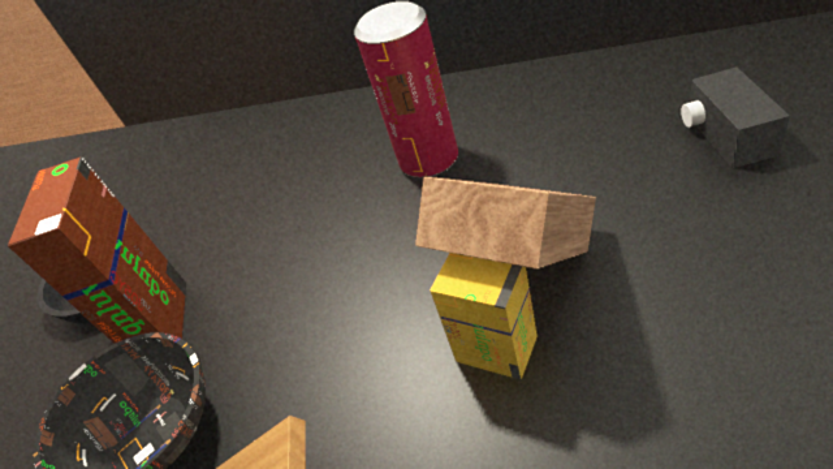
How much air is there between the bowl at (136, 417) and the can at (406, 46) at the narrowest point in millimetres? about 218 millimeters
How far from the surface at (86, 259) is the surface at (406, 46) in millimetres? about 248 millimeters
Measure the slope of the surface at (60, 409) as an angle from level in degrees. about 78 deg
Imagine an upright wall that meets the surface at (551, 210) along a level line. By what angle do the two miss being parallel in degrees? about 1 deg
